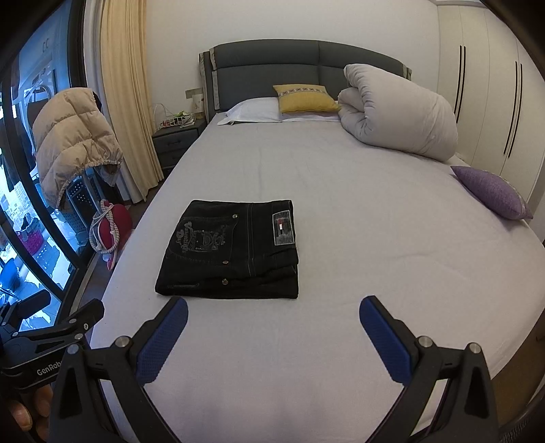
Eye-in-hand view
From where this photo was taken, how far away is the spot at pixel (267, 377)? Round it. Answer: 23 centimetres
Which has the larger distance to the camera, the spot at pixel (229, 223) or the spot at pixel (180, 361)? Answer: the spot at pixel (229, 223)
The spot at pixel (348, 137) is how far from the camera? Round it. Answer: 94 centimetres
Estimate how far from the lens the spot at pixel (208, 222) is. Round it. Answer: 40 centimetres
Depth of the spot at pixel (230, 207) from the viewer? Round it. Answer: 43 centimetres
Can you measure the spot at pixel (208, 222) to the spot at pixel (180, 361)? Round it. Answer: 26 centimetres
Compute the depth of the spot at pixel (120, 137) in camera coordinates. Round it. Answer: 115 centimetres
